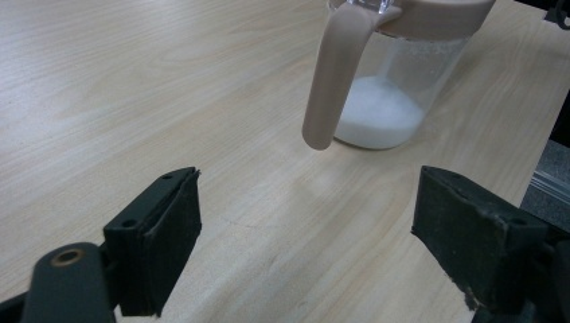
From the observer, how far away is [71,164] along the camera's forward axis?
0.16 metres

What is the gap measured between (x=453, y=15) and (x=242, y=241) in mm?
136

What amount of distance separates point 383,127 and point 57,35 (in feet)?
0.89

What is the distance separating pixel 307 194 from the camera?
16.2cm

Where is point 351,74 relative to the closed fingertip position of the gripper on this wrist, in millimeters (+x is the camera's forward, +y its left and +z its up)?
(10, -18, 43)

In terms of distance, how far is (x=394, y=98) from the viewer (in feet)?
0.52

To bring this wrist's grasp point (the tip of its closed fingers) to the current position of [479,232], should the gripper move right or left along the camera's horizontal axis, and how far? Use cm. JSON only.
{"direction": "right", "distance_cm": 3.3}

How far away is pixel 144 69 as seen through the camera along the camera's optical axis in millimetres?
221

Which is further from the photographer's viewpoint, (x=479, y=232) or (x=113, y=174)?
(x=113, y=174)

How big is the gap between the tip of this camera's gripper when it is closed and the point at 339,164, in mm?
70

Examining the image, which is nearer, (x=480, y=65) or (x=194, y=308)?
(x=194, y=308)

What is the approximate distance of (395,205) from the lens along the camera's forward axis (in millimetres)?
162

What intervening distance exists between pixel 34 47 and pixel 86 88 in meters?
0.07

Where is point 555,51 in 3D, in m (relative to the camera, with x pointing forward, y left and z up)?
(0.300, -0.282, 0.113)

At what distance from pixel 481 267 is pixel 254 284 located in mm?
90

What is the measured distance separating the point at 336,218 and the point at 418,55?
0.09 m

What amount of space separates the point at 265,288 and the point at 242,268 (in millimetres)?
14

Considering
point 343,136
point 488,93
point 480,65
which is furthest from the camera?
point 480,65

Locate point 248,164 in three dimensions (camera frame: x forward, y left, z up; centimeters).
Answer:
(17.2, 2.1, -0.2)

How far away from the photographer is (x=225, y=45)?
0.26m

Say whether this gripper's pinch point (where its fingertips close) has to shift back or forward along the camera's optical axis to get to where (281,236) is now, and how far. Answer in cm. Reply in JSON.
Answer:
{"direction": "forward", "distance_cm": 3.2}

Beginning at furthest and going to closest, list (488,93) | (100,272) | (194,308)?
(488,93)
(194,308)
(100,272)

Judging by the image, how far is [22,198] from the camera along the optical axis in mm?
144

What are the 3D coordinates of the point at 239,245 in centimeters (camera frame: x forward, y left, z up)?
(13.9, 2.1, -4.0)

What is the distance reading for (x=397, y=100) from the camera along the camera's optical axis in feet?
0.52

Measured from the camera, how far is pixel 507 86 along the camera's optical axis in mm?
253
